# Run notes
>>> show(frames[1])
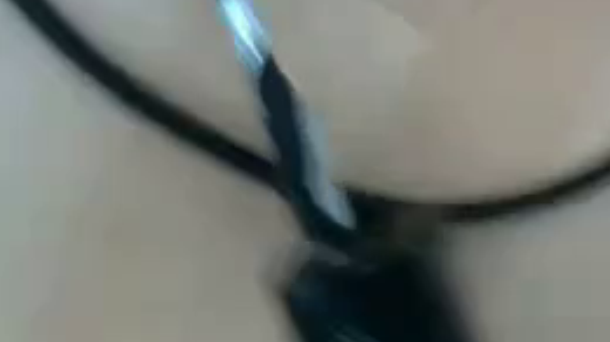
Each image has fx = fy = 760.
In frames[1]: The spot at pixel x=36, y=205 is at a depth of 15.2 cm.
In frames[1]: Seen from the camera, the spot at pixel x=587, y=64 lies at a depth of 17.2 cm.
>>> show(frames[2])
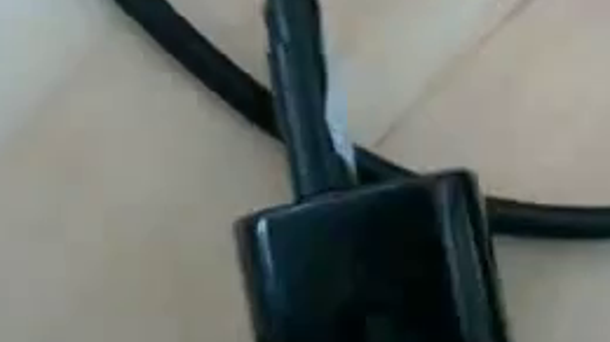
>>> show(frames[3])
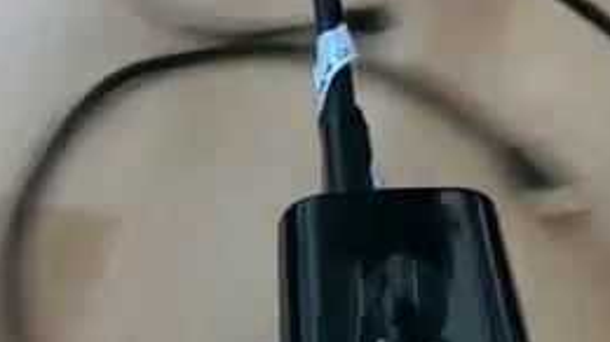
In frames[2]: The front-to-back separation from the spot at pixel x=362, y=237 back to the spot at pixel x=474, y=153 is 3.4 cm.
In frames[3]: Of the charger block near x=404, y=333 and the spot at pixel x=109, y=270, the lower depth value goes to the charger block near x=404, y=333.
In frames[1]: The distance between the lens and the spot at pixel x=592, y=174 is 17.4 cm.
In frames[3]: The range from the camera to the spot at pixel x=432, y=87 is 31.8 cm.
